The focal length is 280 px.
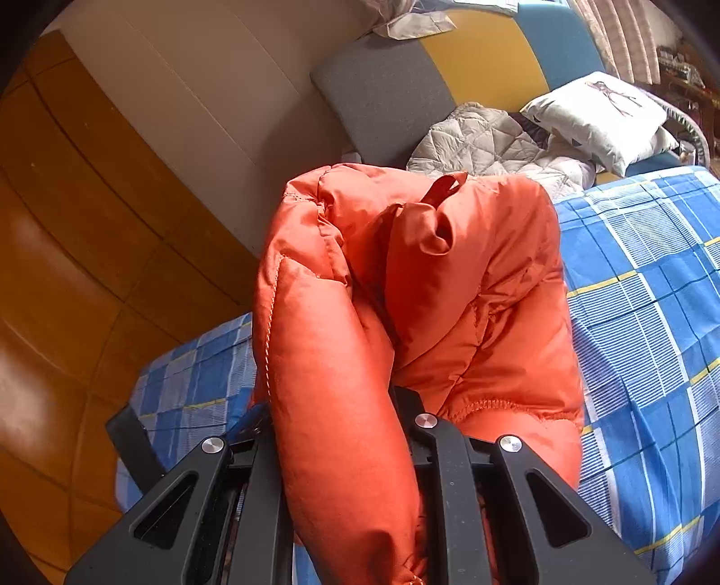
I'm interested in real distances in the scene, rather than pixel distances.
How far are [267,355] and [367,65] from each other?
0.96m

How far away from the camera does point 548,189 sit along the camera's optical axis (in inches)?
17.89

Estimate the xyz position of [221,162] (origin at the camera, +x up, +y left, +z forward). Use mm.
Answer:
(700, 701, 1162)

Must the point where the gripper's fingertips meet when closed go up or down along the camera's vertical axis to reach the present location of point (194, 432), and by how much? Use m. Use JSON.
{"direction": "down", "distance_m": 0.218}

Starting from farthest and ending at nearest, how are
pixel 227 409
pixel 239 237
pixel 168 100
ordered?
pixel 239 237
pixel 168 100
pixel 227 409

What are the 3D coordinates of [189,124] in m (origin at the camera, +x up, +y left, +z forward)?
(0.861, 0.831, 0.971)

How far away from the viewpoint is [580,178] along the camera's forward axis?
43.2 centimetres

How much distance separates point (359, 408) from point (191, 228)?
1.51 m

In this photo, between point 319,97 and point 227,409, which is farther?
point 319,97

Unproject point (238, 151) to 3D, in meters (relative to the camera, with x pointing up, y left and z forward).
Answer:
(0.727, 0.590, 1.128)

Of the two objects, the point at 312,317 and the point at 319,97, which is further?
the point at 319,97

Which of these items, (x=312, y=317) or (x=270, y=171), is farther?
(x=270, y=171)

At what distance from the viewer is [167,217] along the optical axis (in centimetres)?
108.5

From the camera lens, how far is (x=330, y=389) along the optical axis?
0.211ft

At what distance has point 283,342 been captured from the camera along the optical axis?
7.3cm

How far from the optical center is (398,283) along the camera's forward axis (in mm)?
100

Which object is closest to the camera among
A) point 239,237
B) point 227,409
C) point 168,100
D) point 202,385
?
point 227,409

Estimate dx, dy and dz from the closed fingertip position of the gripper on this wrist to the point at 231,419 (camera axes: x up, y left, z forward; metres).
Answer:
(-0.160, 0.216, 0.271)

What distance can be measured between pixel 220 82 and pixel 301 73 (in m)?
0.38

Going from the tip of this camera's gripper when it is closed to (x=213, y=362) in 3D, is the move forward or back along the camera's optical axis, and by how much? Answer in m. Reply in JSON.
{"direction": "forward", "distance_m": 0.388}

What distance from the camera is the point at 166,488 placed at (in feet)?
0.15

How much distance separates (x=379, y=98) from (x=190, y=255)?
3.608ft

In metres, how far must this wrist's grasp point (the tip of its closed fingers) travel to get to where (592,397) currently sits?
0.23

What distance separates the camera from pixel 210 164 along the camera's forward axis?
1.16 metres

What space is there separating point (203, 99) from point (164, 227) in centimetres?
64.4

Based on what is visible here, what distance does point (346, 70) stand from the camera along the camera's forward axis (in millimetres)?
671
